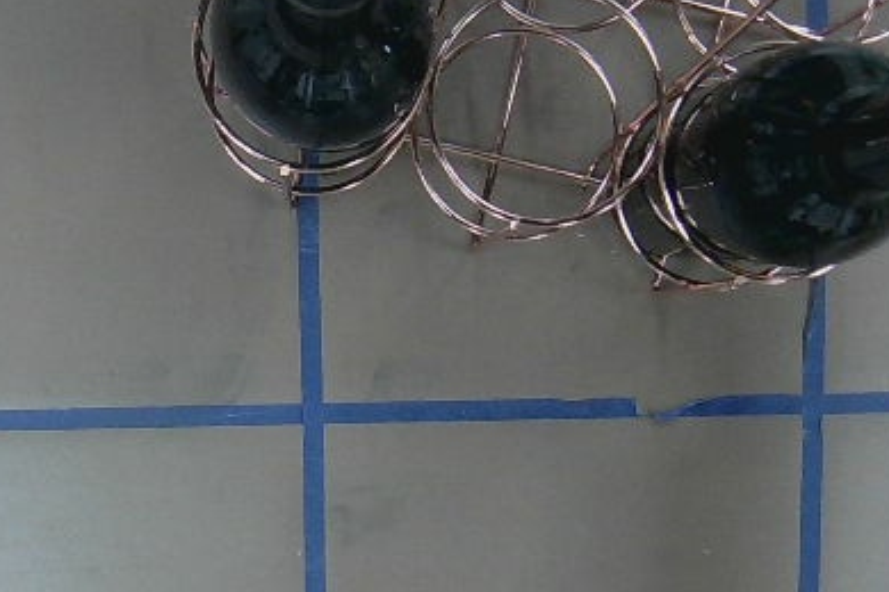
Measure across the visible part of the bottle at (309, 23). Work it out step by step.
Real size ~ 6.8 cm
Edge pixels: (213, 23), (431, 23)
Size in pixels = 431 - 213 = 218 px
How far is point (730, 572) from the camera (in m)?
0.505
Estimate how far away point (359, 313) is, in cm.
49.3
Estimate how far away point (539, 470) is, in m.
0.500
